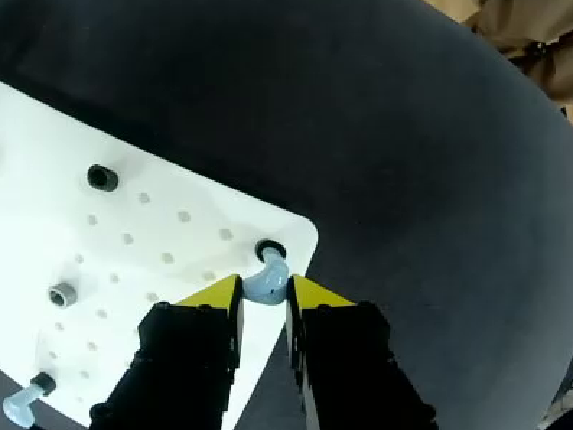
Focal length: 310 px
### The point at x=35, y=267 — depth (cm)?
11.4 centimetres.

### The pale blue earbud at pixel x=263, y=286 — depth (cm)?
10.3 centimetres.

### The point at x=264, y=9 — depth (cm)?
14.6 centimetres.

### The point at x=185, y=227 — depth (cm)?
13.1 centimetres.

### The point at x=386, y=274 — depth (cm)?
15.5 centimetres.

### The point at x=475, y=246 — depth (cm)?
16.9 centimetres.

